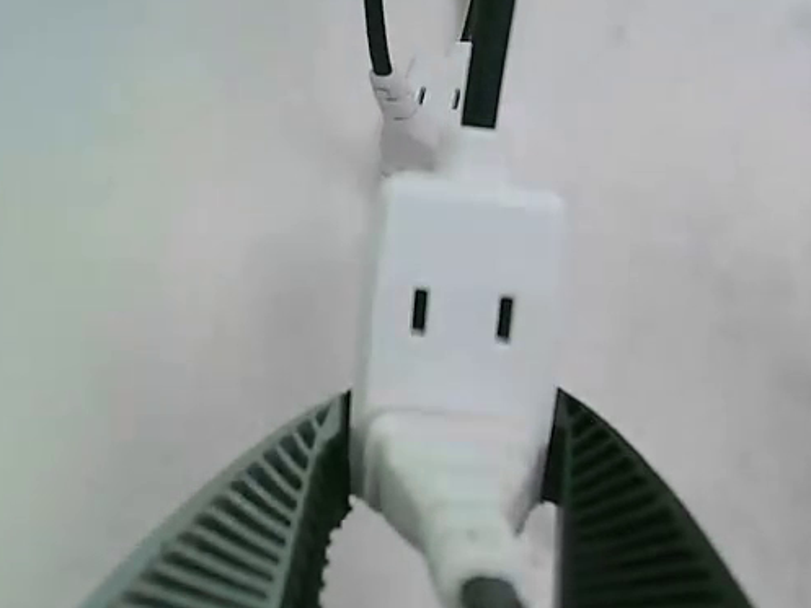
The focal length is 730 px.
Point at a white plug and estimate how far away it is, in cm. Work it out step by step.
Position in the image: (456, 383)
Edge pixels: (359, 361), (555, 382)
Size in pixels = √((555 - 359)² + (382 - 361)²) = 197 px
True size ≈ 2.8 cm
Depth = focal length · true size / size in pixels = 730 · 2.8 / 197 = 10.4 cm
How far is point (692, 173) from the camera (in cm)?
21.9
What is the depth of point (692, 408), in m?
0.201
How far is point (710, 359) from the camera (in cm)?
20.3
